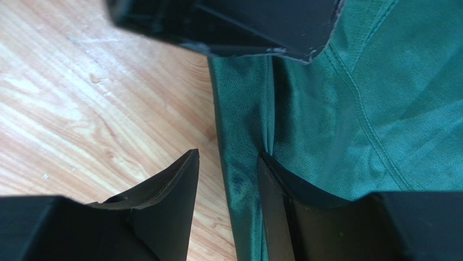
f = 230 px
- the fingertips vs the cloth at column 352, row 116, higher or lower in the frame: Lower
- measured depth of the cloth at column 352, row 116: 17.0cm
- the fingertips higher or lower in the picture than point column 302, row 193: Higher
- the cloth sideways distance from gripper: Right by 9.1cm
